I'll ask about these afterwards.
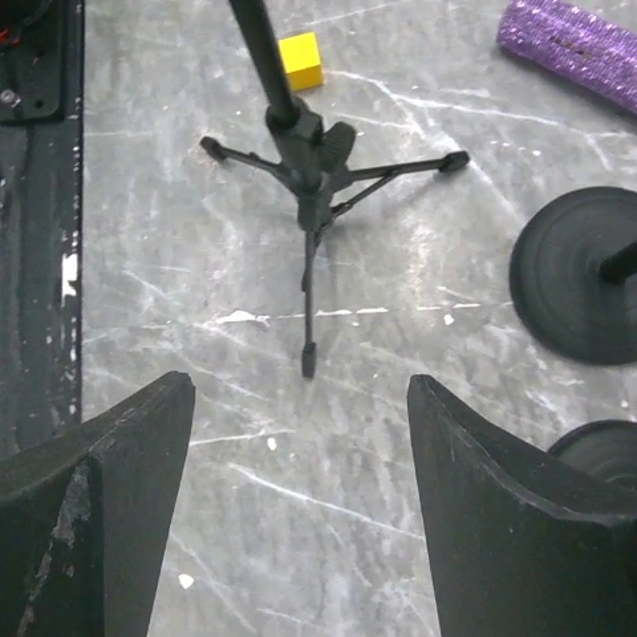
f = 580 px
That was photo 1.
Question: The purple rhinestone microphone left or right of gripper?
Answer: right

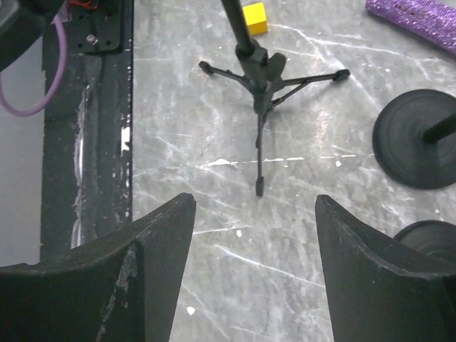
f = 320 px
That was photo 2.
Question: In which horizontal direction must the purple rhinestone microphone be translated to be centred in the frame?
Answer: left

